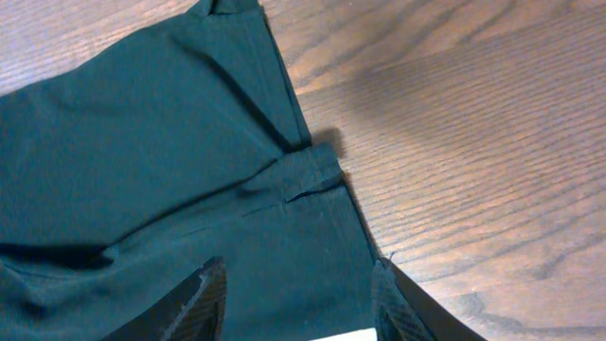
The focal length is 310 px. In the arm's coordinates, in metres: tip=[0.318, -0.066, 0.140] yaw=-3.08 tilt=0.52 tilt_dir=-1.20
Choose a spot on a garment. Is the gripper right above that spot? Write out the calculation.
Garment: pixel (167, 174)
Going straight down, the gripper lands at: (334, 226)
Gap right in the picture ≈ -0.146 m
Gap up in the picture ≈ 0.041 m
Picture right, in the arm's axes = (cos(yaw), sin(yaw)) = (cos(-3.08), sin(-3.08)) = (-0.998, -0.062)
Picture up, in the arm's axes = (-sin(yaw), cos(yaw)) = (0.062, -0.998)
Move = gap right × picture right + gap up × picture up = -0.146 × (-0.998, -0.062) + 0.041 × (0.062, -0.998) = (0.148, -0.032) m
Target = tip + move = (0.318, -0.066) + (0.148, -0.032) = (0.466, -0.098) m
Length of the move = √(0.148² + (-0.032)²) = 0.151 m
Lined up (within 0.02 m)? 0.151 ≥ 0.02, so no
